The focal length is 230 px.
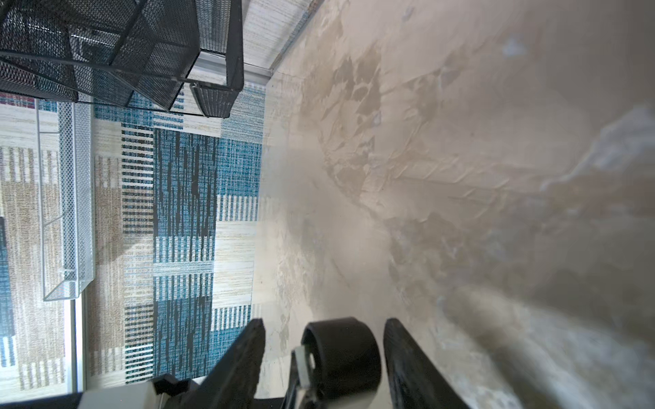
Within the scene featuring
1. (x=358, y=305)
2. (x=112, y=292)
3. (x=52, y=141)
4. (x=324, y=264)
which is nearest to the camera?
(x=358, y=305)

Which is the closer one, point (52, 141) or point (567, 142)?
point (567, 142)

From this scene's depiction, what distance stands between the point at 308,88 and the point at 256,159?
0.412 metres

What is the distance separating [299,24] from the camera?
32.5 centimetres

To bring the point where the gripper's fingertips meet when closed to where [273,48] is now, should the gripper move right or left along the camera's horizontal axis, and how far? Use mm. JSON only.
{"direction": "left", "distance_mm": 98}

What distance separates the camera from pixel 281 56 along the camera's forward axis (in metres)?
0.414

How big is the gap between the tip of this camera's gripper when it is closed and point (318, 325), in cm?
0.3

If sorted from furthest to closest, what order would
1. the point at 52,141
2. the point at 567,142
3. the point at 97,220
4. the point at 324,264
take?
1. the point at 97,220
2. the point at 52,141
3. the point at 324,264
4. the point at 567,142

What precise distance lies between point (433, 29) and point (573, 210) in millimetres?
96

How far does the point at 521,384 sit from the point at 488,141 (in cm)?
7.8

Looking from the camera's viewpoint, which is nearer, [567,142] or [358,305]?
[567,142]

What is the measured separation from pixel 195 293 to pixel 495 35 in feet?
2.530

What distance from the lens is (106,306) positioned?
57.3 centimetres

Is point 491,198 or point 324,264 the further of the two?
point 324,264

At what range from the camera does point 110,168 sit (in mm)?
527

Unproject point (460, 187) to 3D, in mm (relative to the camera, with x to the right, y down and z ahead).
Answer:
(57, -5, 97)

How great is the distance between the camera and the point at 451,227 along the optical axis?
0.100m

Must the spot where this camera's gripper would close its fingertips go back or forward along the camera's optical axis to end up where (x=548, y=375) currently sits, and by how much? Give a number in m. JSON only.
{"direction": "back", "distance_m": 0.025}

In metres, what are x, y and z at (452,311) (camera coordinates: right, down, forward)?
(0.055, 0.044, 0.098)

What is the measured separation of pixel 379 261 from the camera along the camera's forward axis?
14.3 centimetres

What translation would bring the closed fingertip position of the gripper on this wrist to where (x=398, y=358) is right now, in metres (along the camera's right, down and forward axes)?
(0.026, -0.002, -0.018)

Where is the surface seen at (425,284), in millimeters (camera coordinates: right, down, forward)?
(49, 37, 111)

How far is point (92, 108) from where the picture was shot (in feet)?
1.556

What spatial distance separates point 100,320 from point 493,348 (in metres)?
0.823

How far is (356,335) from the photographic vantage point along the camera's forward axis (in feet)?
0.307

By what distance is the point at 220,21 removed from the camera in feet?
1.235

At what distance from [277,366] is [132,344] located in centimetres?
51.8
